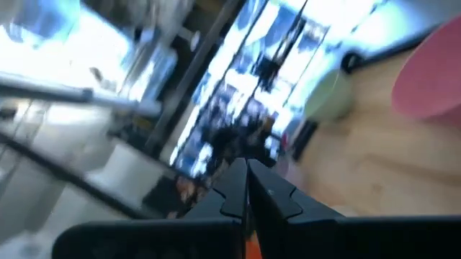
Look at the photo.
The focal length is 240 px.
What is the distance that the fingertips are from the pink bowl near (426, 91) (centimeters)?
approximately 32.8 centimeters
